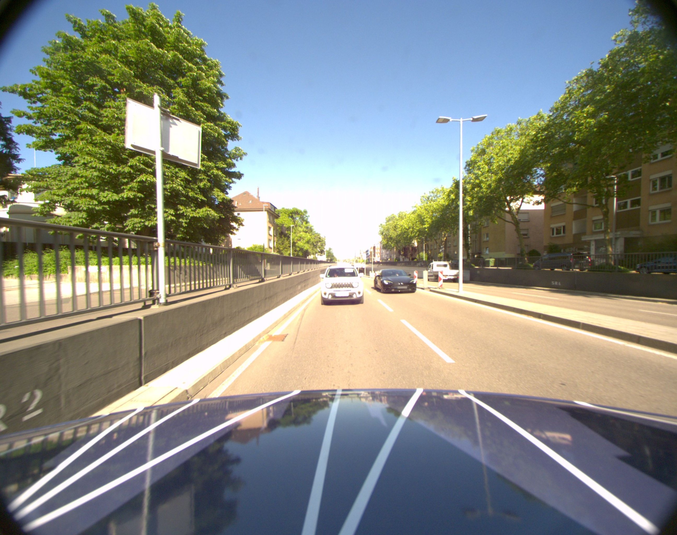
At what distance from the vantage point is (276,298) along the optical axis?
8.64 m

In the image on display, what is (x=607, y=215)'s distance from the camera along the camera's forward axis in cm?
2010

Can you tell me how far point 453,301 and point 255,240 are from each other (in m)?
47.3

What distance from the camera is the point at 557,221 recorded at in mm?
30786

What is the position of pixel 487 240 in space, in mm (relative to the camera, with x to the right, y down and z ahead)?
(28520, -5686, 45998)

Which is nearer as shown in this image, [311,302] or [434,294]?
[311,302]

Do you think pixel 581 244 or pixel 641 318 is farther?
pixel 581 244

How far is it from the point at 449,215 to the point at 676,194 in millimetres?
21601

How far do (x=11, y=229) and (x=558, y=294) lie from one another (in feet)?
163

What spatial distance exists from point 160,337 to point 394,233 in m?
77.4

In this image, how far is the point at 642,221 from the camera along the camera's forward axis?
22.0m

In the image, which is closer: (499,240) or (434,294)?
(434,294)

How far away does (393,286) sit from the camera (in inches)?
548

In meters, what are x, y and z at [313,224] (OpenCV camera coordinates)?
(-6.60, -11.11, 58.46)

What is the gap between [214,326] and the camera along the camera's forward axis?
14.5ft

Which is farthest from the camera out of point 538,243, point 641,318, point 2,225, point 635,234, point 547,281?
point 538,243

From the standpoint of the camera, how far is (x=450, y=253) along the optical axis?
62726 mm

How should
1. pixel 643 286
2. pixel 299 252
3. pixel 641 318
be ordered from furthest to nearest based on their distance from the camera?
pixel 299 252
pixel 643 286
pixel 641 318

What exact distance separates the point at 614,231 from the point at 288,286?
30.8 m

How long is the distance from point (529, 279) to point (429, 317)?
1574 centimetres

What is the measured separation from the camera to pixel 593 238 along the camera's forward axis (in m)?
24.4

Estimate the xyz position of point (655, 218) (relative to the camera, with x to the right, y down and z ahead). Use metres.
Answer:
(28.06, -4.59, 21.16)

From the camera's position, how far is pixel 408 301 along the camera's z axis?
36.5 feet
